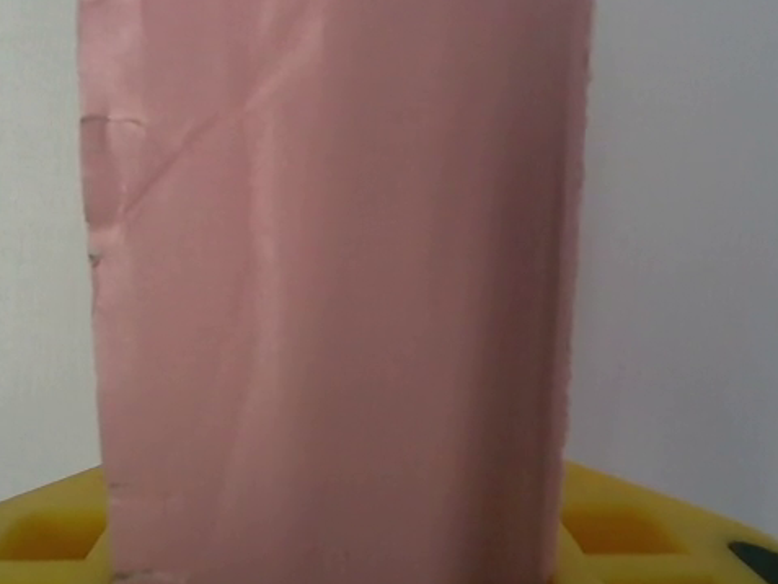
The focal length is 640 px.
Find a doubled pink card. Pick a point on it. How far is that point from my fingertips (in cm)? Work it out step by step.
Where the fingertips would meet: at (334, 474), depth ≈ 9.4 cm
Doubled pink card: at (336, 33), depth ≈ 5.1 cm
Forward = object depth - fingertip depth = 5.1 - 9.4 = -4.3 cm
Right of the fingertips ≈ 0.0 cm
Down from the fingertips ≈ -5.2 cm
Distance = sqrt(forward^2 + right^2 + down^2) = sqrt((-4.3)^2 + 0.0^2 + (-5.2)^2) = 6.7 cm
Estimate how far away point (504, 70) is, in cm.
5.2
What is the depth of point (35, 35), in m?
0.137
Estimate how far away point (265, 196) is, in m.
0.052
